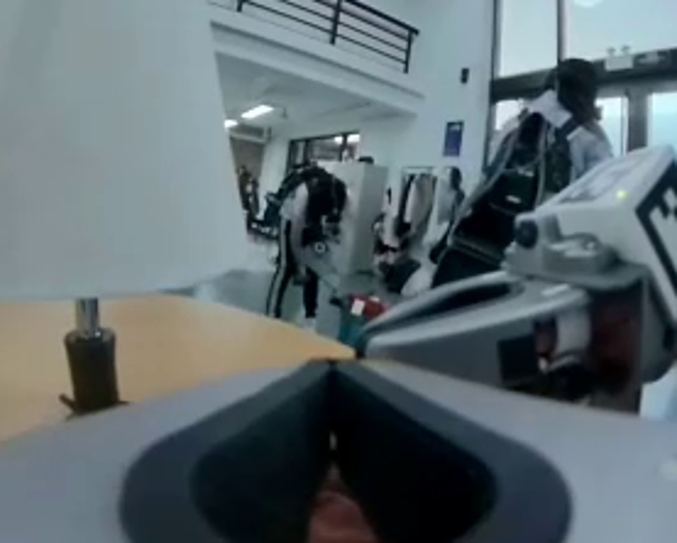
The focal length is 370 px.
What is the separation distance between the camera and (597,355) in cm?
16.9

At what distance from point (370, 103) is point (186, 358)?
14.300ft

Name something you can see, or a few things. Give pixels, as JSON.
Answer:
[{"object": "shade", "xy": [69, 135]}]

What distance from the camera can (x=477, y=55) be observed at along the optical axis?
347.0 cm

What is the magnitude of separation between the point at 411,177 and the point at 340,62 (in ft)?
5.03

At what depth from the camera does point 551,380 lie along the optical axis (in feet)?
0.59

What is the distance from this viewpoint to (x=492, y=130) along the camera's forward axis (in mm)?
3711

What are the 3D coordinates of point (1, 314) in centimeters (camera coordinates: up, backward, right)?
(-9.2, -43.9, -49.7)

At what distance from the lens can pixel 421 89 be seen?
164.67 inches

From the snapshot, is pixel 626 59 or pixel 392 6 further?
pixel 392 6

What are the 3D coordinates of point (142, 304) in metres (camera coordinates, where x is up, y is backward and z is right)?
(-0.073, -0.645, -0.361)

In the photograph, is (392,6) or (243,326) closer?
(243,326)

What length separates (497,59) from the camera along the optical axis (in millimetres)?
3520

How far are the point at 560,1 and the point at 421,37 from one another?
72.61 inches

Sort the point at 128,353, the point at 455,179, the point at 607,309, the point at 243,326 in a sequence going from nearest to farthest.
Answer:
the point at 607,309
the point at 128,353
the point at 243,326
the point at 455,179

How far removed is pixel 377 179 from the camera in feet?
15.31

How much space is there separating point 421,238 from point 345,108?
7.314ft

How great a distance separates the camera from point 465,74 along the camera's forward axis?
3.65 metres
